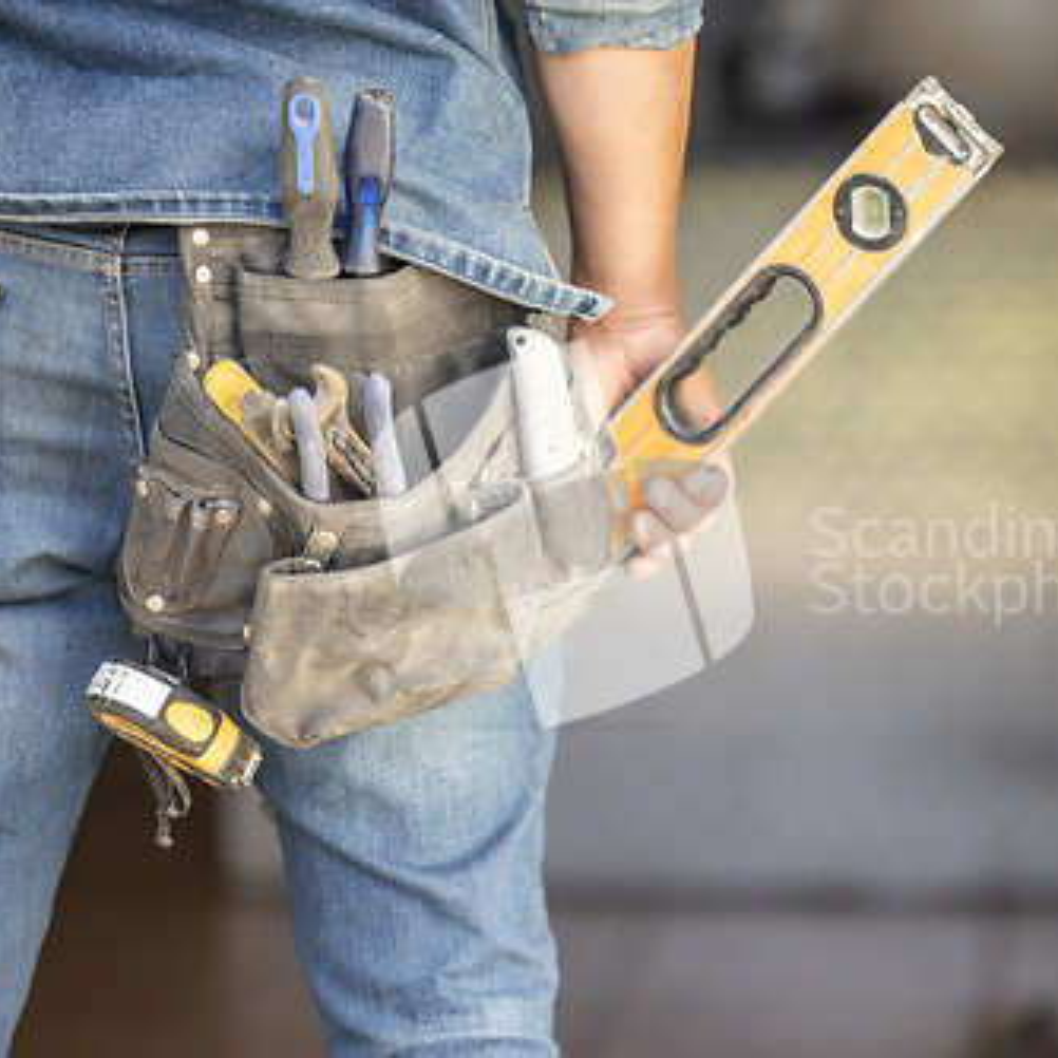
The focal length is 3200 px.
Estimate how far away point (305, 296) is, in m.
1.649
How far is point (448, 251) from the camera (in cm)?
167.4
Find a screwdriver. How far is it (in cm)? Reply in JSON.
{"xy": [308, 178], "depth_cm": 161.3}
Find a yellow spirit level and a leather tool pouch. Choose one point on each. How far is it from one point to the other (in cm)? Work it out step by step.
Yellow spirit level: pixel (822, 274), depth ≈ 187.1 cm
Leather tool pouch: pixel (353, 562), depth ≈ 165.9 cm
Gap across the image ≈ 29.9 cm
Depth gap = 187.1 - 165.9 = 21.2 cm
Distance = √(gap across the image² + depth gap²) = √(29.9² + 21.2²) = 36.7 cm
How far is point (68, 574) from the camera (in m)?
1.747
